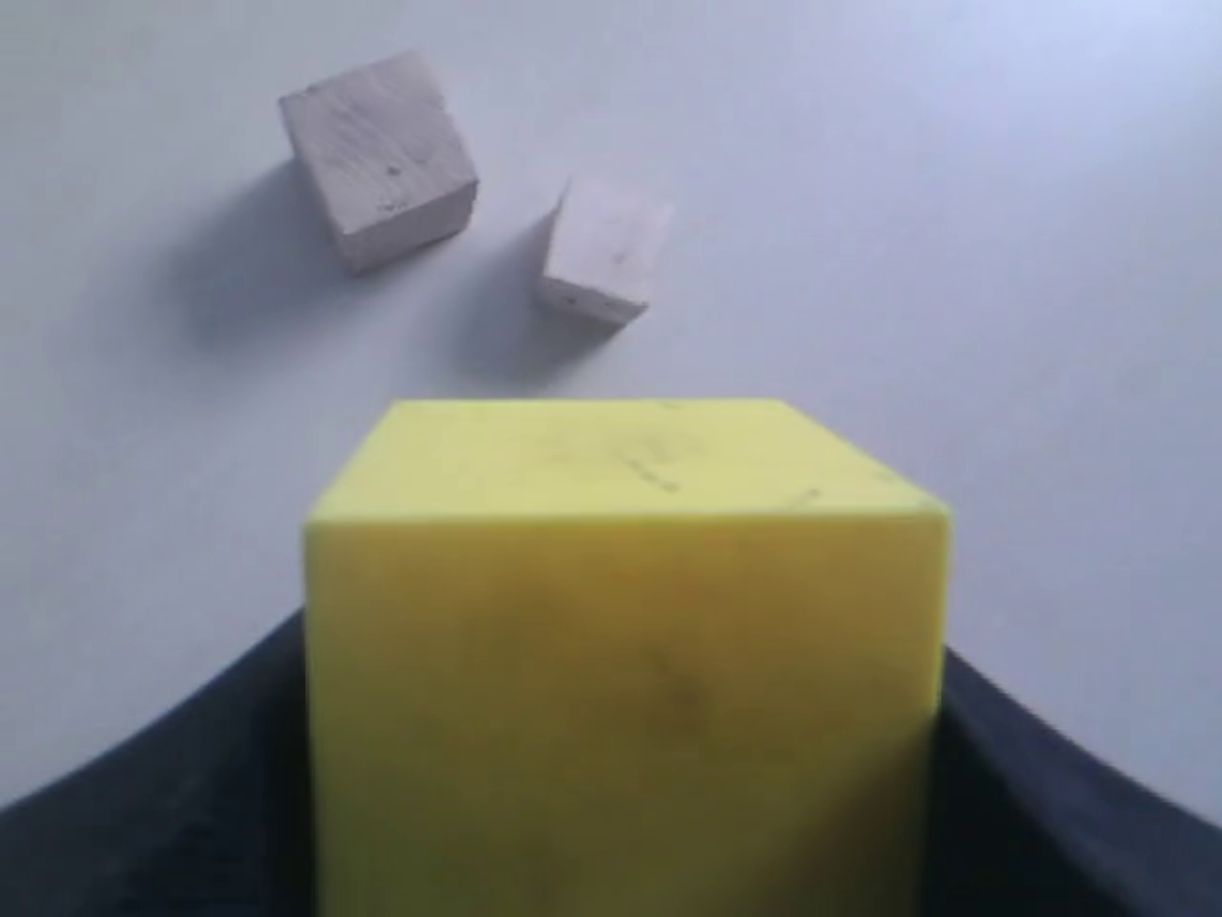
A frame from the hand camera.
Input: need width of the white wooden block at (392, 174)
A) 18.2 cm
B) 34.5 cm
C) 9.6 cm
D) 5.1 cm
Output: D
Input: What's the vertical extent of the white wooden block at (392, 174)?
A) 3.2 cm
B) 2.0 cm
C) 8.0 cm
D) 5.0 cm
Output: D
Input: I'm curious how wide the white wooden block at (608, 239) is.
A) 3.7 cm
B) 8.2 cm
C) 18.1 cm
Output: A
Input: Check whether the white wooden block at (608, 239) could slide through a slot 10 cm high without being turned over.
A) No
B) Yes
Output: B
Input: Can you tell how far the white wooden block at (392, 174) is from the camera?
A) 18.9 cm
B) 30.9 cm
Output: B
